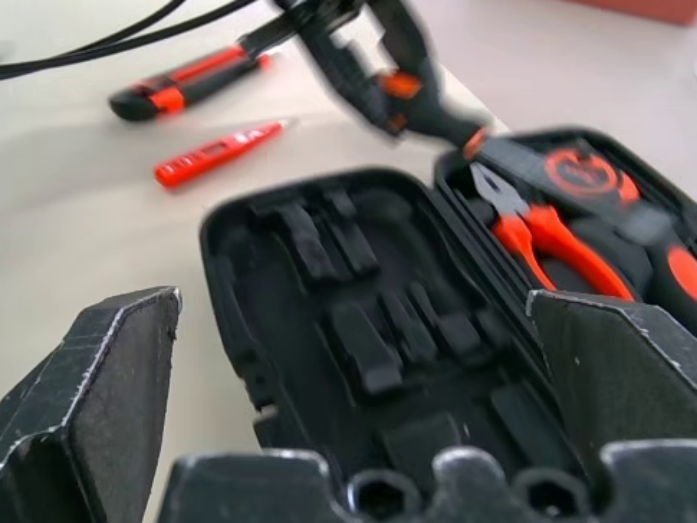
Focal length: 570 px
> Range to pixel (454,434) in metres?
I'd say 0.248 m.
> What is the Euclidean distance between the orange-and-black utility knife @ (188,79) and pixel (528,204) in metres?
Around 0.271 m.
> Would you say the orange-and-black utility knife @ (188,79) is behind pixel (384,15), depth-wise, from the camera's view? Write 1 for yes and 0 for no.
1
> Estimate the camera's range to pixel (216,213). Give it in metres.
Somewhere near 0.321 m.
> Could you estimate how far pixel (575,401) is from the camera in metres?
Close to 0.090 m.
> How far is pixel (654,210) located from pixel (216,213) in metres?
Somewhere around 0.266 m.
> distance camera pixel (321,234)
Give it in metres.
Roughly 0.330 m.
